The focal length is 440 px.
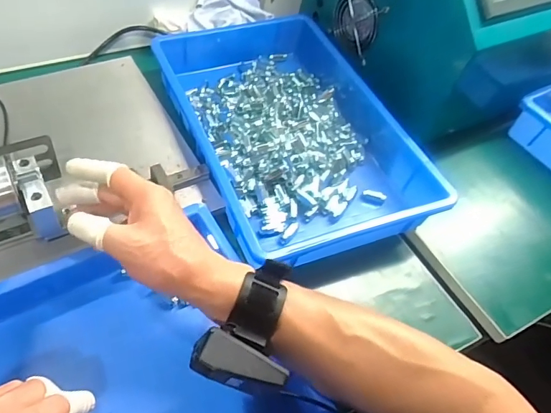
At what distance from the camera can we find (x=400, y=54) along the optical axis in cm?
58.0

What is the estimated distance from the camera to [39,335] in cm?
39.0

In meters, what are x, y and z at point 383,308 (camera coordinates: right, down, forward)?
(0.111, 0.107, 0.484)

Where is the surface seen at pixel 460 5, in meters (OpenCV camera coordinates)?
(0.191, -0.211, 0.491)

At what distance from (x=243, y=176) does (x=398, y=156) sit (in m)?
0.191

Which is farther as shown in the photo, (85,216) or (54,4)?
(54,4)

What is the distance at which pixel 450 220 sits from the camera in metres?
0.558

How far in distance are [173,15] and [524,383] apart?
93.6cm

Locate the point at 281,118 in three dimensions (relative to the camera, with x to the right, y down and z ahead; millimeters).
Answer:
(5, -109, 556)

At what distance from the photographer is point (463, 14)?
0.494 meters

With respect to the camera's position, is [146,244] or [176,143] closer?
[146,244]

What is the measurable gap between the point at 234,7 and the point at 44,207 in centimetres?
43.7

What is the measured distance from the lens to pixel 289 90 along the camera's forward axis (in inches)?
24.62

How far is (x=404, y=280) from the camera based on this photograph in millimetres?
503

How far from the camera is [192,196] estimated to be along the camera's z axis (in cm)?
48.5

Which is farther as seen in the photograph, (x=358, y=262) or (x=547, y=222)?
(x=547, y=222)

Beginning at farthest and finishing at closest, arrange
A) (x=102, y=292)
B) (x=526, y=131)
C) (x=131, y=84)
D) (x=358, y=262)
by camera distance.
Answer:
(x=526, y=131) > (x=131, y=84) > (x=358, y=262) > (x=102, y=292)

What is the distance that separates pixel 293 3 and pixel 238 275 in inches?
21.05

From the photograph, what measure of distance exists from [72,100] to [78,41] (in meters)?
0.109

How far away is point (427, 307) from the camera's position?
488 millimetres

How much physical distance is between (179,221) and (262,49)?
16.23 inches

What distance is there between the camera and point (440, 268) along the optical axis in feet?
1.750

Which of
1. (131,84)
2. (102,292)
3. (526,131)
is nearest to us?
(102,292)
